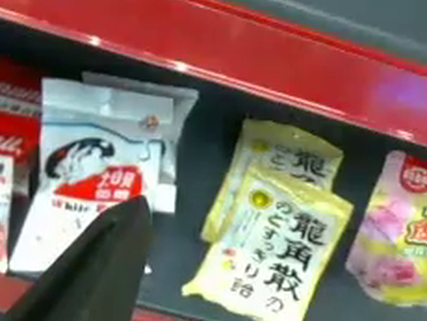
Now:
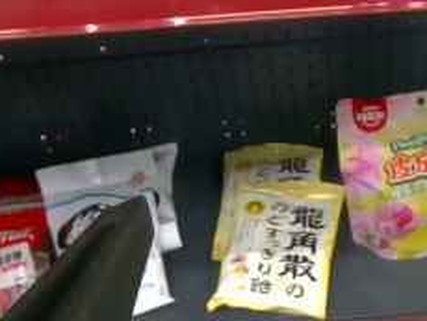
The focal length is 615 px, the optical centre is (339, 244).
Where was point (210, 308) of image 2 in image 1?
[184, 293]
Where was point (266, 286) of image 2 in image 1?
[247, 290]
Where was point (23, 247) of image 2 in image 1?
[6, 161]
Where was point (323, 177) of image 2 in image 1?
[335, 187]
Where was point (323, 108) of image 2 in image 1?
hidden
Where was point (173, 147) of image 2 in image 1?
[194, 94]
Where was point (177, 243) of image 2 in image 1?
[170, 209]
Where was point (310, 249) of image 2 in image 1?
[302, 265]
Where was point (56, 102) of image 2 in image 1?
hidden
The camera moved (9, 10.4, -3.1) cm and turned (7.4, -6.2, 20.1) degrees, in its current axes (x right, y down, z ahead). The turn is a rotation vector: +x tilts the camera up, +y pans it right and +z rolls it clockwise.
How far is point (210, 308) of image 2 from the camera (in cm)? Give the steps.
In image 1: (184, 293)
Lens distortion: small
With the camera's turn undone = (184, 293) rotated by (-7.4, 6.2, -20.1) degrees = (289, 410)
Disparity in y = 410 - 308 = 102 px
Pixels from centre = 410 - 244 = 166 px
Depth = (focal length * move down - pixels from centre * move ahead) / disparity = (615 * 10.4 - 166 * (-3.1)) / 102 = (6396 - (-514.6)) / 102 = 6910.6 / 102 = 67.8 cm
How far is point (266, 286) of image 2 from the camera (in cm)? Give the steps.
In image 1: (247, 290)
Lens distortion: small
With the camera's turn undone = (247, 290) rotated by (-7.4, 6.2, -20.1) degrees = (347, 387)
Disparity in y = 387 - 286 = 101 px
Pixels from centre = 387 - 244 = 143 px
Depth = (focal length * move down - pixels from centre * move ahead) / disparity = (615 * 10.4 - 143 * (-3.1)) / 101 = (6396 - (-443.3)) / 101 = 6839.3 / 101 = 67.7 cm
